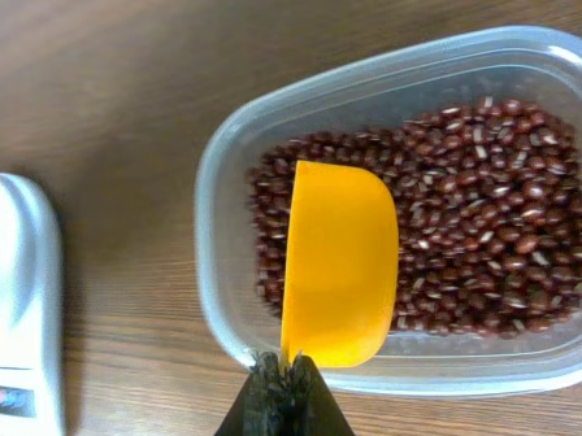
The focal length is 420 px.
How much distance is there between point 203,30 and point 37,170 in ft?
0.67

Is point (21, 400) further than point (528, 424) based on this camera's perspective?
Yes

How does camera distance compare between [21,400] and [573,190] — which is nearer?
[573,190]

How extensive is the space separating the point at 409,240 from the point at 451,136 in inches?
1.82

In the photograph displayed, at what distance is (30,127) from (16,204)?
101 mm

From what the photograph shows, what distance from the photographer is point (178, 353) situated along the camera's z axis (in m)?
0.28

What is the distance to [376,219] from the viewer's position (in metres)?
0.12

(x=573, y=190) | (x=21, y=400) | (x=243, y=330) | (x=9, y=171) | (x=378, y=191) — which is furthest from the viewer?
(x=9, y=171)

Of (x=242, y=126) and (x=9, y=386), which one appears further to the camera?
(x=9, y=386)

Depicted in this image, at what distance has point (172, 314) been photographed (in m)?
0.28

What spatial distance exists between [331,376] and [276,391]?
0.284 ft

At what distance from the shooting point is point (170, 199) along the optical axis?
0.30 meters

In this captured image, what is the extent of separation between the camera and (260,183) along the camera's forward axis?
20.1cm

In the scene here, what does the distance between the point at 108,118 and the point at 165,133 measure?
0.07m

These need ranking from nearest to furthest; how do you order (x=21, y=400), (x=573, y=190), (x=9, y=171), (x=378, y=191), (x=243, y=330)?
(x=378, y=191), (x=573, y=190), (x=243, y=330), (x=21, y=400), (x=9, y=171)

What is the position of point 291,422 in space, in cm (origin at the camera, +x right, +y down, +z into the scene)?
(0.0, 3.5, 7.2)

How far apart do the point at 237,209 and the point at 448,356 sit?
0.11 metres

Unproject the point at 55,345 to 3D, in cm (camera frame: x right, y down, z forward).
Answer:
(-18.1, 9.8, 32.1)

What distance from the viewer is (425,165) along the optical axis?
0.587ft

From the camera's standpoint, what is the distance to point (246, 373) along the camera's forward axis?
25.3 cm

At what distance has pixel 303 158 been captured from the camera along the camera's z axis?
19.6cm

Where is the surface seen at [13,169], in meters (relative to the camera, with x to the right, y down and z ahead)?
(-0.261, -0.046, 0.395)

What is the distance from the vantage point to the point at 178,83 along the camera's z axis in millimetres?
308
